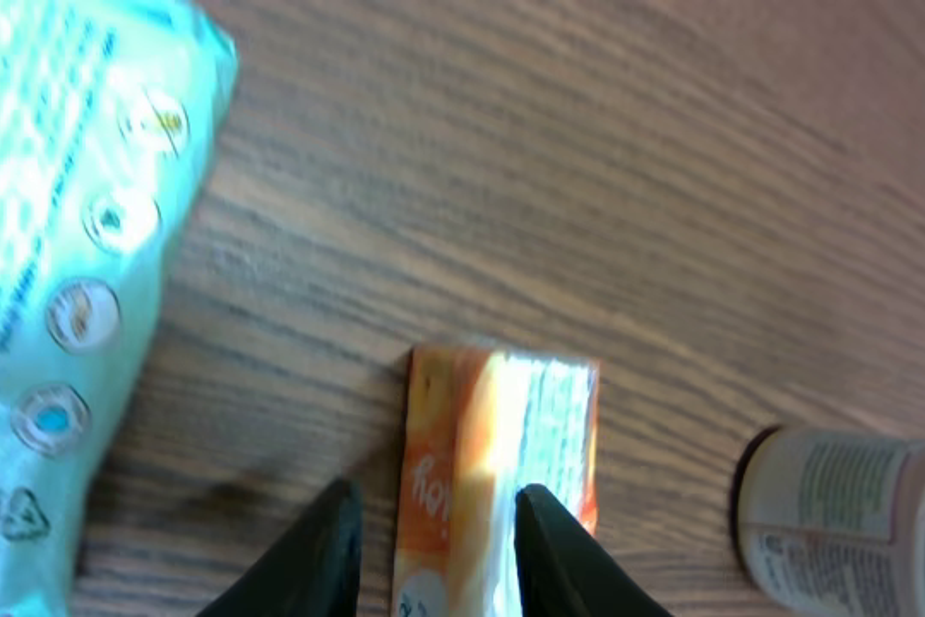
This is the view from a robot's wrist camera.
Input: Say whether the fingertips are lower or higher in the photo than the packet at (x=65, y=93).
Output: lower
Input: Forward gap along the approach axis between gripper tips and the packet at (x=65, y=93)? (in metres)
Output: 0.032 m
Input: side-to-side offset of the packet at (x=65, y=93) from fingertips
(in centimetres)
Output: left 6.7 cm
